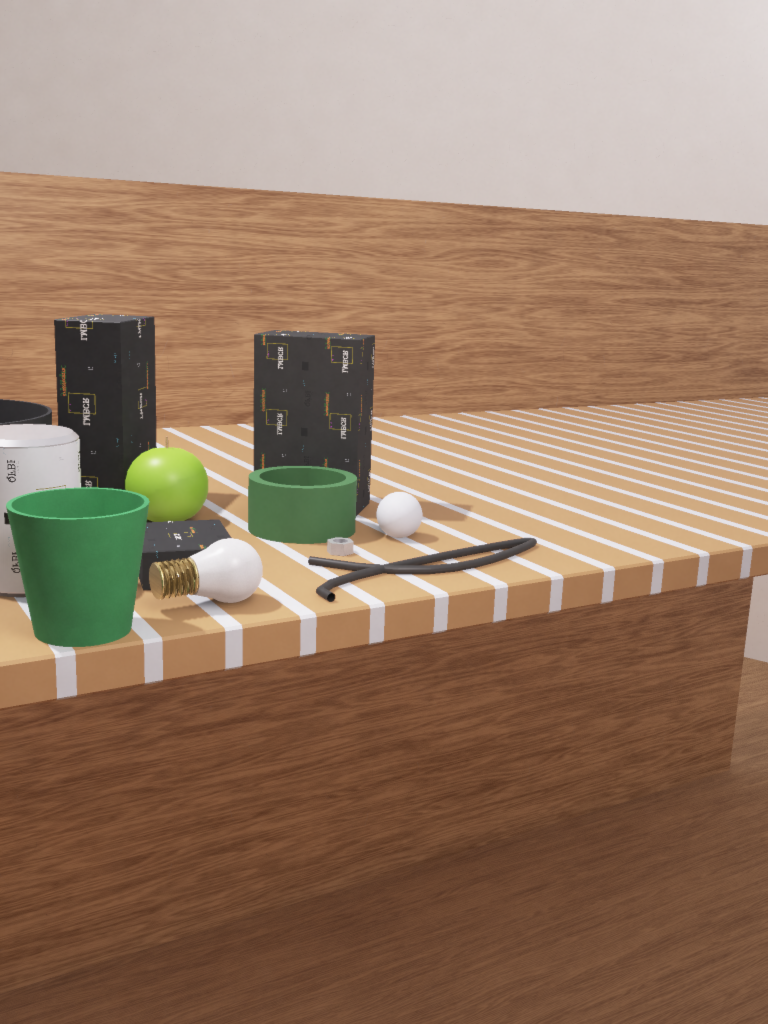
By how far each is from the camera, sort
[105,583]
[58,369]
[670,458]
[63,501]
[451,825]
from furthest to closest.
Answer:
[451,825]
[670,458]
[58,369]
[63,501]
[105,583]

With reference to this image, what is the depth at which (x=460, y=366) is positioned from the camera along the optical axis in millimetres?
1644

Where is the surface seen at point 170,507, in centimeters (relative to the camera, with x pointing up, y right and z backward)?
(0.4, -18.4, -89.6)

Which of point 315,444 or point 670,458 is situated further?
point 670,458

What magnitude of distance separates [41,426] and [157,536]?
114 millimetres

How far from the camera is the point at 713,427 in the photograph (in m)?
1.61

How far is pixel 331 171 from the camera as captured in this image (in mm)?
3379

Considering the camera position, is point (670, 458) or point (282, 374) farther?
point (670, 458)

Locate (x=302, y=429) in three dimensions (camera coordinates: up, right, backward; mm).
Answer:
(76, -75, -960)

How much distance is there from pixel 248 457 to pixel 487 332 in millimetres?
575

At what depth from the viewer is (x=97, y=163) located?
13.065 feet

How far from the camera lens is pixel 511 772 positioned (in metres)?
1.90

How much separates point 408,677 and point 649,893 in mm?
561

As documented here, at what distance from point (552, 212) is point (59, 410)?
100.8cm

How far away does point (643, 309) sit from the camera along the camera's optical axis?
71.34 inches

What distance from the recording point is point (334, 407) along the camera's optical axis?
3.113 feet

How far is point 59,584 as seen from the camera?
2.019 feet
